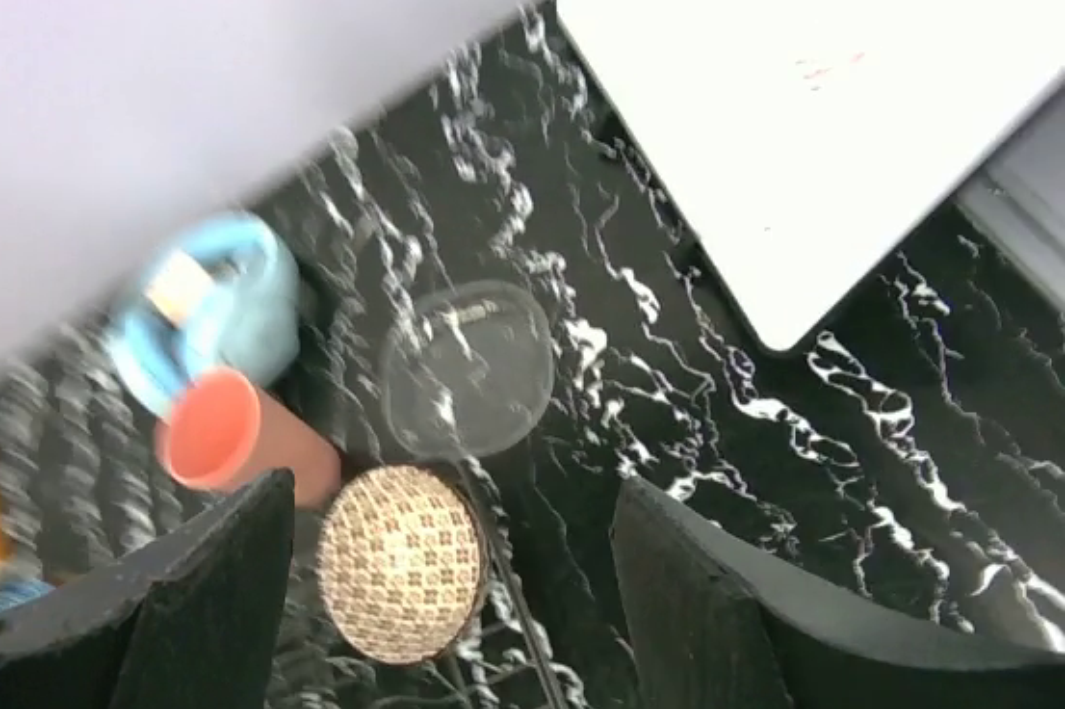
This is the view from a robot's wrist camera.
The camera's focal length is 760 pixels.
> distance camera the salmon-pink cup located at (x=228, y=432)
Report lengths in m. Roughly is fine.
0.58 m
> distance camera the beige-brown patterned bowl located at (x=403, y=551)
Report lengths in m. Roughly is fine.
0.50 m
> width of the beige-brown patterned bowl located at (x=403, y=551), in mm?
104 mm
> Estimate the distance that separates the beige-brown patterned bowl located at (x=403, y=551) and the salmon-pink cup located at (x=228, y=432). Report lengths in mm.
180 mm
